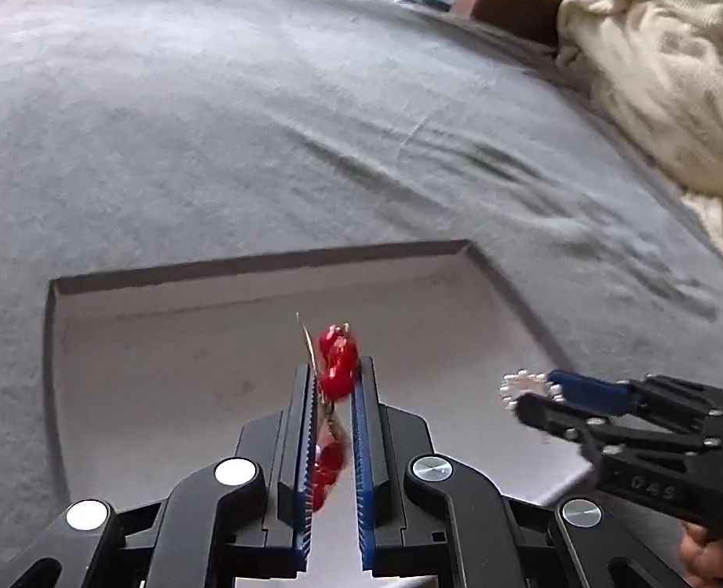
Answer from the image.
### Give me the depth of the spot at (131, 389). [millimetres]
224

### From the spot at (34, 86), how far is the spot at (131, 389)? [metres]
0.362

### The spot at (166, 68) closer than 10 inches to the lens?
no

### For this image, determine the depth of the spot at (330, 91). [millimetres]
554

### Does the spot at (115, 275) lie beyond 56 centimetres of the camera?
no

